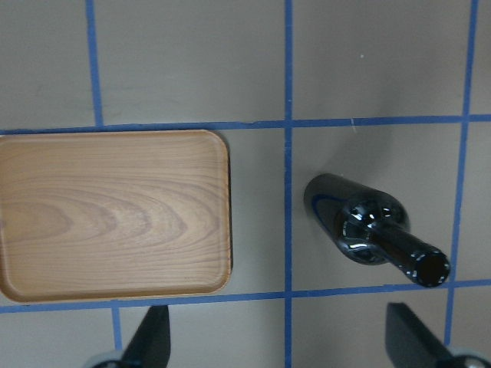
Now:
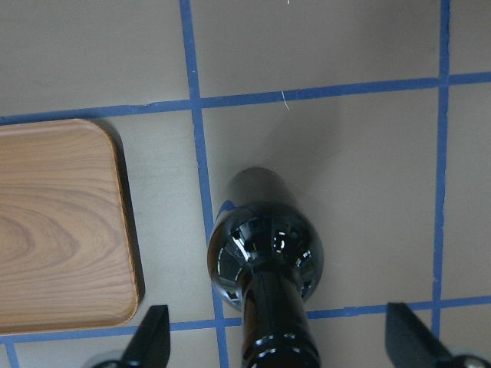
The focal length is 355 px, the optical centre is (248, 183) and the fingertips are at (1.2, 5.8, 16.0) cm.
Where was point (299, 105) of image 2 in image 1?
[363, 129]
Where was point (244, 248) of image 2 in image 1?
[362, 219]
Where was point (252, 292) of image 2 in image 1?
[385, 239]
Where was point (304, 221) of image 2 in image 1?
[396, 203]
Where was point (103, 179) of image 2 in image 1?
[213, 176]
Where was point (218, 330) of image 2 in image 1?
[286, 300]
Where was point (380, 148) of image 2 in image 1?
[417, 164]
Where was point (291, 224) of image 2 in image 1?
[390, 202]
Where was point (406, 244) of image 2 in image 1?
[432, 237]
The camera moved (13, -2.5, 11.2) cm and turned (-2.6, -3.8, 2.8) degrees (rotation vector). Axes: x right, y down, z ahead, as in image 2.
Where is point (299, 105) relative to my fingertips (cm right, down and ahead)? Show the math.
Match in image 1: (363, 129)
Lens distortion: small
Corrected for the turn = (363, 129) rotated by (2.6, 3.8, -2.8) degrees = (387, 105)
Parallax in x = 387 - 299 = 88 px
Pixels from centre = 387 - 248 = 139 px
Depth = (focal length × move right - pixels from centre × move ahead) / parallax = (355 × 13 - 139 × 11.2) / 88 = (4615 - 1556.8) / 88 = 3058.2 / 88 = 34.8 cm
Right of the camera = (x - centre x) × depth / focal length = (299 - 248) × 34.8 / 355 = 5.0 cm
Down from the camera = (y - centre y) × depth / focal length = (105 - 183) × 34.8 / 355 = -7.6 cm
Offset = (right, down, depth) - fingertips = (5.0, -7.6, 34.8) - (1.2, 5.8, 16.0) = (3.8, -13.4, 18.8) cm
Between the fingers? no
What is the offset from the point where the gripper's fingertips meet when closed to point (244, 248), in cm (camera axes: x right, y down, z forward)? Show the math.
Match in image 1: (362, 219)
Lens distortion: small
Corrected for the turn = (362, 219) rotated by (2.6, 3.8, -2.8) degrees = (389, 197)
Parallax in x = 389 - 244 = 145 px
Pixels from centre = 389 - 248 = 141 px
Depth = (focal length × move right - pixels from centre × move ahead) / parallax = (355 × 13 - 141 × 11.2) / 145 = (4615 - 1579.2) / 145 = 3035.8 / 145 = 20.9 cm
Right of the camera = (x - centre x) × depth / focal length = (244 - 248) × 20.9 / 355 = -0.2 cm
Down from the camera = (y - centre y) × depth / focal length = (248 - 183) × 20.9 / 355 = 3.8 cm
Offset = (right, down, depth) - fingertips = (-0.2, 3.8, 20.9) - (1.2, 5.8, 16.0) = (-1.4, -2.0, 4.9) cm
Between the fingers? no
